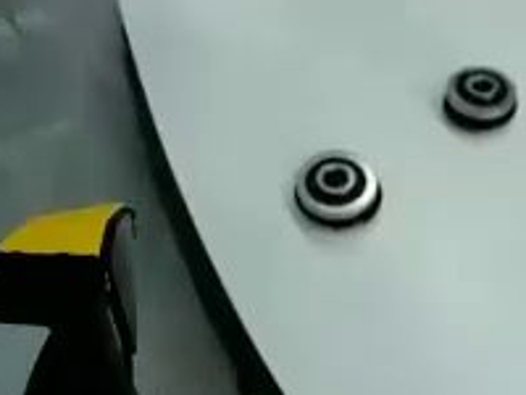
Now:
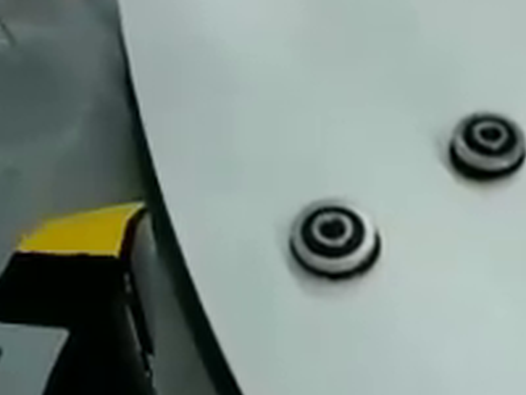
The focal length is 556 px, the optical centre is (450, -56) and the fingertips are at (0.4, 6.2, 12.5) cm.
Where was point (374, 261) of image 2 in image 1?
[376, 210]
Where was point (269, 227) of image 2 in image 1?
[274, 177]
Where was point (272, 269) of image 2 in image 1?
[277, 218]
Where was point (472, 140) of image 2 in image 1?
[465, 92]
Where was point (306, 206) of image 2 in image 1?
[310, 157]
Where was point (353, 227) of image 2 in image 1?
[355, 177]
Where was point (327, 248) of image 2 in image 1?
[330, 197]
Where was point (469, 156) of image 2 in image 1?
[462, 107]
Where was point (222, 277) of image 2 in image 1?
[228, 228]
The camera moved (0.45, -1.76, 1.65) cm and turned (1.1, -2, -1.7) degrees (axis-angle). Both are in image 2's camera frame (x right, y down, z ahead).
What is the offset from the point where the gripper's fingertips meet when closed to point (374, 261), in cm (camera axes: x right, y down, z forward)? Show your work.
Same point in image 1: (376, 210)
Lens distortion: too large to triangulate
Depth by eye: about 24.2 cm
Right of the camera: about -3.8 cm
Down from the camera: about 15.7 cm
From the fingertips = (right, down, depth) - fingertips = (-3.8, 15.7, 24.2) - (0.4, 6.2, 12.5) = (-4.2, 9.5, 11.7) cm
Is that point where the fingertips would close? no
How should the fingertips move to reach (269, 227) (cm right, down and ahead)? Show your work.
Same point in image 1: (274, 177)
Lens distortion: too large to triangulate
Depth by eye: about 25.2 cm
Right of the camera: about -9.4 cm
Down from the camera: about 14.7 cm
From the fingertips = (right, down, depth) - fingertips = (-9.4, 14.7, 25.2) - (0.4, 6.2, 12.5) = (-9.8, 8.5, 12.7) cm
Is that point where the fingertips would close? no
